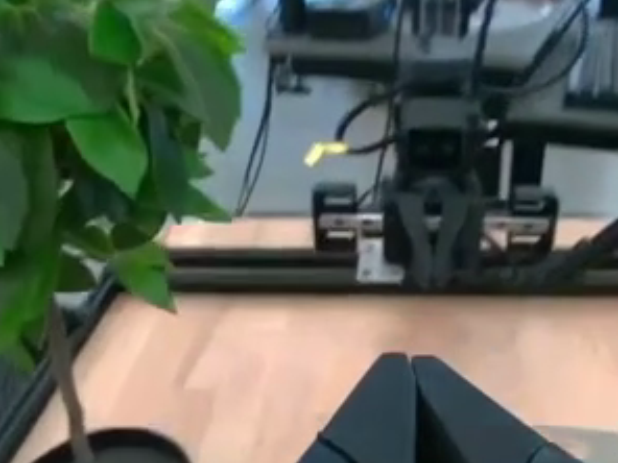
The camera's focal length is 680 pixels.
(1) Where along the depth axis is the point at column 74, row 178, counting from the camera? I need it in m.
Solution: 0.254 meters
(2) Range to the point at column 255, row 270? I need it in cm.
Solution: 78.9 centimeters
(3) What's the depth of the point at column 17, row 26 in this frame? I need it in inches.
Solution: 9.1 inches
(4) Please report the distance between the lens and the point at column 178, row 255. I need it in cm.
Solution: 82.5 centimeters
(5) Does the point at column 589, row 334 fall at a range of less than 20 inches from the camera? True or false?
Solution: false
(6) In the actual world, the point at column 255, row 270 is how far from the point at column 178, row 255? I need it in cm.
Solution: 10.3 centimeters
